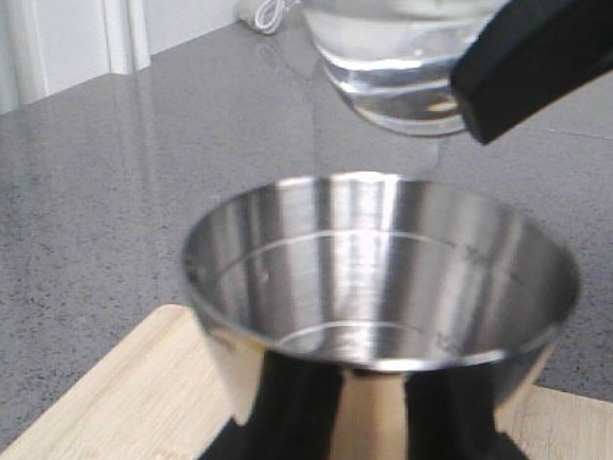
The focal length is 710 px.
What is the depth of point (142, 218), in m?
0.52
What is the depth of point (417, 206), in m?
0.10
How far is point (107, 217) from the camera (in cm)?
51.5
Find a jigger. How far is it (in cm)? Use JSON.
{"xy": [377, 309], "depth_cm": 10.8}
